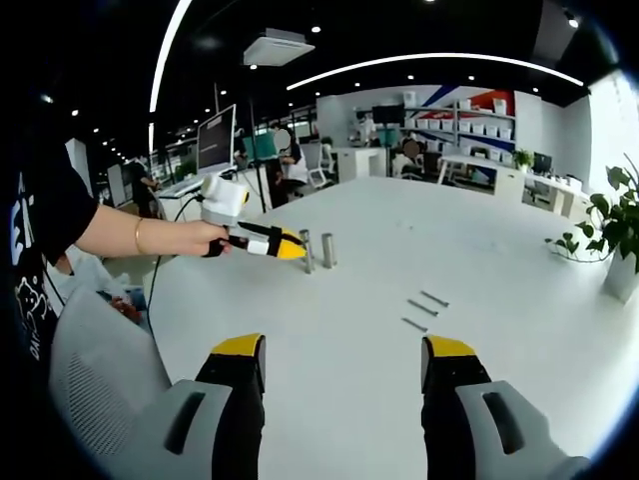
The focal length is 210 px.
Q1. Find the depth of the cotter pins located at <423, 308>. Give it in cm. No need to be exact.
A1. 28 cm

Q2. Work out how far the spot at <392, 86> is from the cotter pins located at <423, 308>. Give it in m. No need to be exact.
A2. 6.13 m

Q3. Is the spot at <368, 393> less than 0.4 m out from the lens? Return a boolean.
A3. true

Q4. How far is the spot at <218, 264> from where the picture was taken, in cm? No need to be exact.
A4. 43 cm

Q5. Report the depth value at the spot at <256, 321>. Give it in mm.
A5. 283 mm

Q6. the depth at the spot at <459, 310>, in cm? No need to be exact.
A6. 26 cm

